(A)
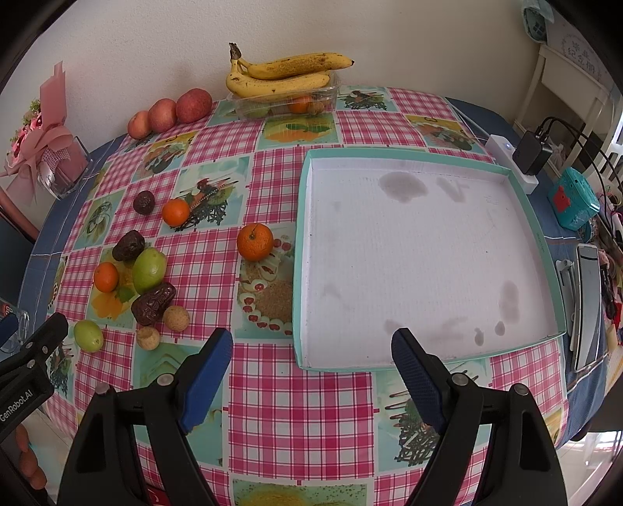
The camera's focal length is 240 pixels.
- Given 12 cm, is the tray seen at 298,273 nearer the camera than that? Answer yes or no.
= no
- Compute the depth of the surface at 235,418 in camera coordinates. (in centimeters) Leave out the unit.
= 17
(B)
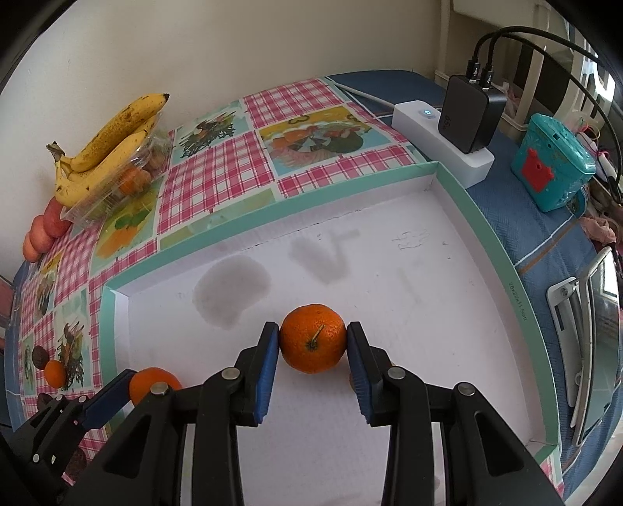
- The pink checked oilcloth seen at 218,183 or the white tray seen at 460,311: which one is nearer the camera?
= white tray
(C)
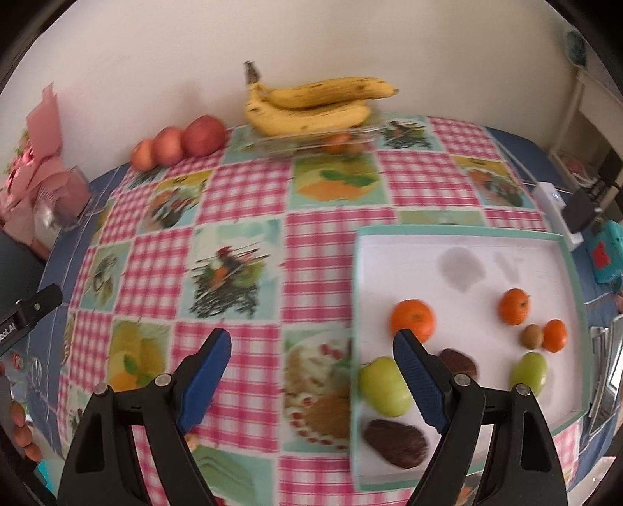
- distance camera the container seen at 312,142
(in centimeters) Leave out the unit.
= 28
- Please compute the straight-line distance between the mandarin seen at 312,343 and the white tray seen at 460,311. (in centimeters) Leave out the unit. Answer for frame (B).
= 10
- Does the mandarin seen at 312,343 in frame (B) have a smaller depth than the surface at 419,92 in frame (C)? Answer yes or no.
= yes
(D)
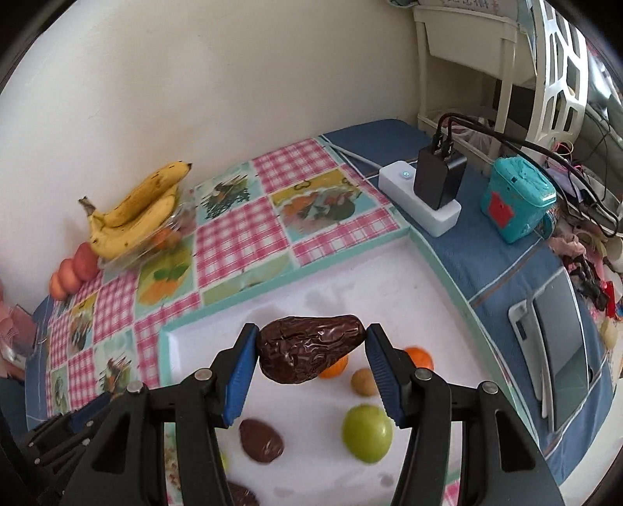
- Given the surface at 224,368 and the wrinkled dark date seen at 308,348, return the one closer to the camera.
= surface at 224,368
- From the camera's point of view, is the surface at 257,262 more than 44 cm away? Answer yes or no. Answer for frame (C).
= no
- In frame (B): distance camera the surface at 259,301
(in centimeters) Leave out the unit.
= 16
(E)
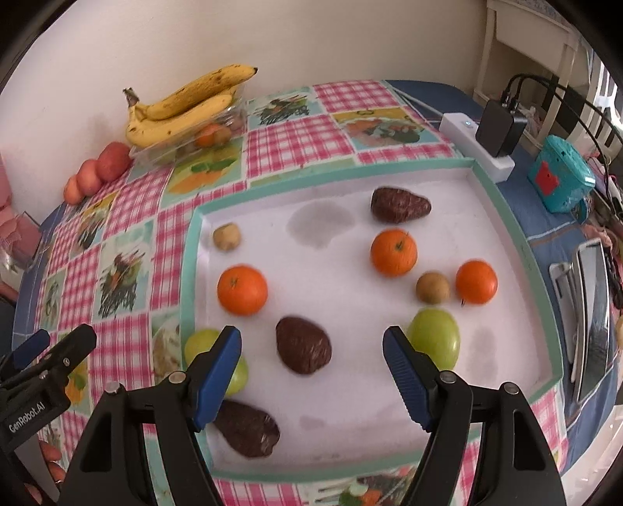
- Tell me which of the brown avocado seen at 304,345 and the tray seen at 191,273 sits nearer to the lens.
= brown avocado
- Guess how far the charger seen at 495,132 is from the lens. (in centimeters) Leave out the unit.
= 18
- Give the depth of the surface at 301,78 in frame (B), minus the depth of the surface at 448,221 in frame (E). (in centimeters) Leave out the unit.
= 12
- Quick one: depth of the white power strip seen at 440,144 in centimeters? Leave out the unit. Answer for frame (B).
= 18
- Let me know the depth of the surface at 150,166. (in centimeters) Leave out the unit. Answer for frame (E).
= 29
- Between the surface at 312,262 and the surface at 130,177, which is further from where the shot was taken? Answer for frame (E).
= surface at 130,177
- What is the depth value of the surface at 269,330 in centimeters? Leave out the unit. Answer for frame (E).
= 18
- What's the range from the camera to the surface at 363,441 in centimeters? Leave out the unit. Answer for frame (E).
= 14
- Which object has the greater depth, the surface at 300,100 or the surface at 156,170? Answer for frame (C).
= surface at 156,170
